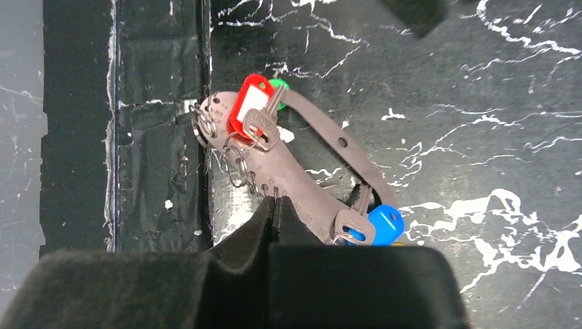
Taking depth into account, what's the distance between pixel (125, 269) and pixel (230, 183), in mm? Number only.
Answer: 184
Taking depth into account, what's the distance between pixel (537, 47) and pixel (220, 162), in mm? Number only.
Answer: 243
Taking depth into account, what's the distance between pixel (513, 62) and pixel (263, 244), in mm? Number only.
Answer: 234
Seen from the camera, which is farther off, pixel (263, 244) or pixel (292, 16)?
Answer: pixel (292, 16)
